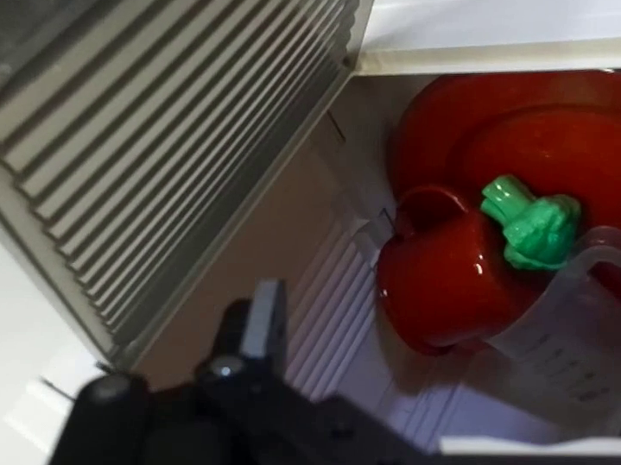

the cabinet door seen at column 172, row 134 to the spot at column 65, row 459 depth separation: 10.4 centimetres
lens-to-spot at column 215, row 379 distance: 11.4 centimetres
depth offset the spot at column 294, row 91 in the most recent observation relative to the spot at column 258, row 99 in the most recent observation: 4.5 centimetres
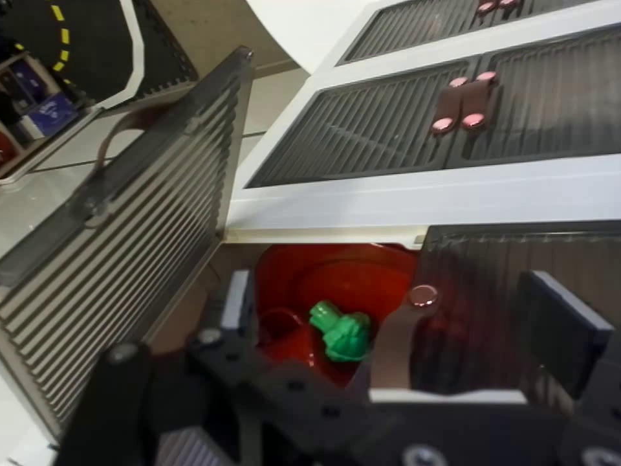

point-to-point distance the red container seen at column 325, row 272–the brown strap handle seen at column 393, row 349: 19.7 centimetres
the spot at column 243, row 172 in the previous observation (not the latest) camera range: 29.5 centimetres
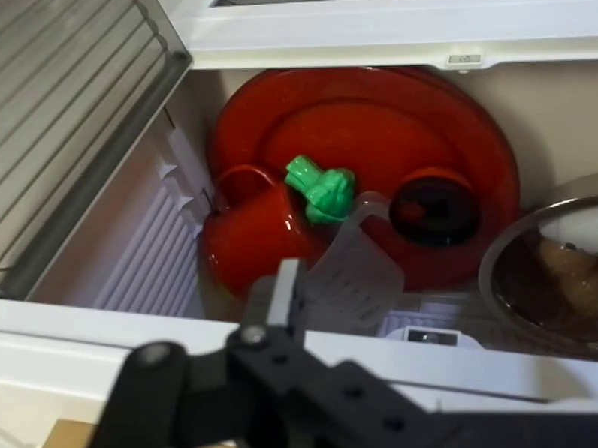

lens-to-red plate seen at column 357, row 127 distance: 41.6 centimetres
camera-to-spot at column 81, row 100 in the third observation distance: 32.9 centimetres
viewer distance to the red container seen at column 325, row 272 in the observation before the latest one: 42.9 centimetres
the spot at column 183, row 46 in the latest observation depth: 38.8 centimetres
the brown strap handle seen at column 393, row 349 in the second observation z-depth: 23.6 centimetres
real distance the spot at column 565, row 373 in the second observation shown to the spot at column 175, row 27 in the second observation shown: 202.1 centimetres
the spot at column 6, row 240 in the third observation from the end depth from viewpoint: 14.5 centimetres
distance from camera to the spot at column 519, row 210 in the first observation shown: 37.2 centimetres
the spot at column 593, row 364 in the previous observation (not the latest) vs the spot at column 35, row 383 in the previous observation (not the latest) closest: the spot at column 593, row 364 in the previous observation (not the latest)
